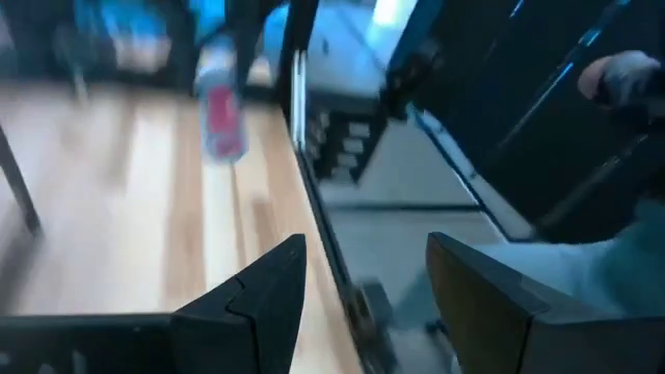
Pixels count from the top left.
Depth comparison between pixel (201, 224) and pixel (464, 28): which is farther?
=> pixel (464, 28)
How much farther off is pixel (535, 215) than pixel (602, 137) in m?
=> 0.32 m
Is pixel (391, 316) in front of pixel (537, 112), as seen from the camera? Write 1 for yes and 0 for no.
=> 1
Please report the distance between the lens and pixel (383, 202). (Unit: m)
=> 1.82 m
